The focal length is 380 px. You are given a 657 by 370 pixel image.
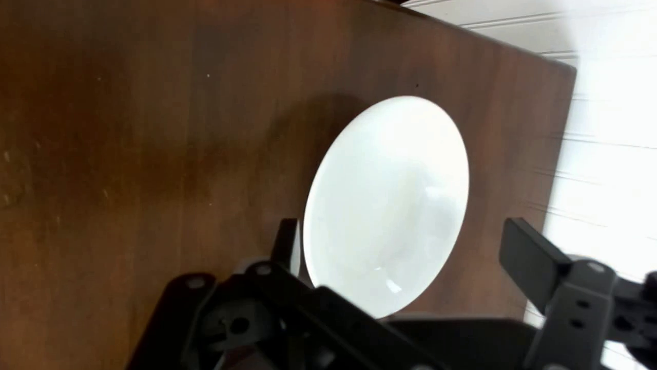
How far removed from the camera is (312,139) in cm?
22.2

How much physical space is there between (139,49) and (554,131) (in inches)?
15.61

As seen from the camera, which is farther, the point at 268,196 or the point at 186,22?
the point at 268,196

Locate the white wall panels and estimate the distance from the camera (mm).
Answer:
(605, 179), 393 mm

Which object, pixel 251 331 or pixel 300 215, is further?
pixel 300 215

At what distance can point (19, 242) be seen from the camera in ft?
0.486

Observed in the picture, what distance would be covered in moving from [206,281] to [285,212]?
116mm

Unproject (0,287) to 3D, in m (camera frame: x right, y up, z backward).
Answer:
(-0.130, -0.039, -0.148)

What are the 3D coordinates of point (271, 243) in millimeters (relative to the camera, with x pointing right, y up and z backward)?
(-35, -33, -222)

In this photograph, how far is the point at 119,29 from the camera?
0.500ft

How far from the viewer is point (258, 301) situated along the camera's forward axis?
10.8 centimetres

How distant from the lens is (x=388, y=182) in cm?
24.7

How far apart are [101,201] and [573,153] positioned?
1.448ft

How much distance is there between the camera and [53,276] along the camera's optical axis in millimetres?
158

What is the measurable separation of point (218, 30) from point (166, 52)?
0.027 meters

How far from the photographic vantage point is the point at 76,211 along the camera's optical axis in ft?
0.517

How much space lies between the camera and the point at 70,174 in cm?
15.3

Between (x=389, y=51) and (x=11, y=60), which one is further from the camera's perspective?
(x=389, y=51)
